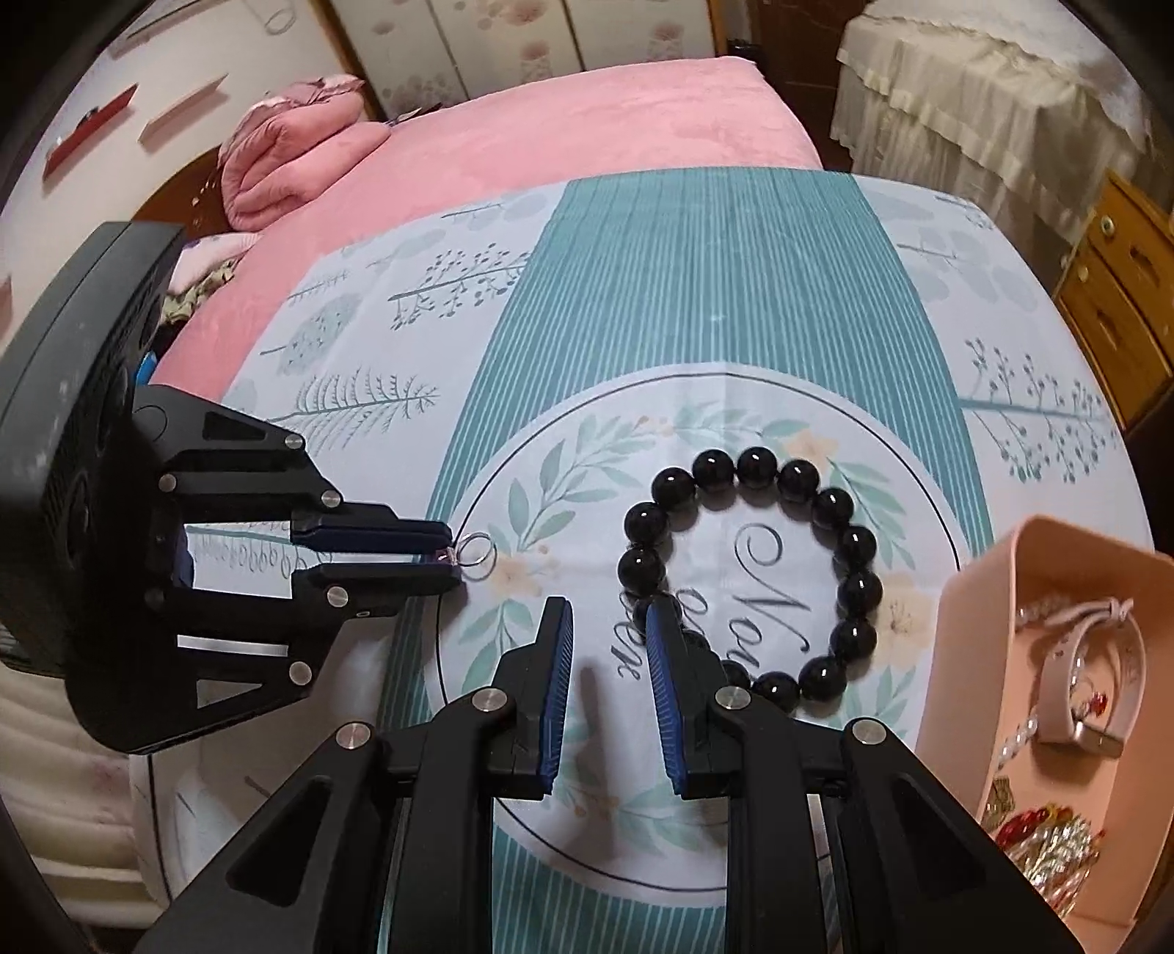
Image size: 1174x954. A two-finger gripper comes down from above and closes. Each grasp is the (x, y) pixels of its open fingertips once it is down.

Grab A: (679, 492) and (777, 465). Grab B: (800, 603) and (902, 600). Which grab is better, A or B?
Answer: B

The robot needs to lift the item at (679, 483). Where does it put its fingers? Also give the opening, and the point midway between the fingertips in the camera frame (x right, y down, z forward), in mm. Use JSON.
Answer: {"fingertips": [[795, 574], [905, 618]], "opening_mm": 44, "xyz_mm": [82, 30, 132]}

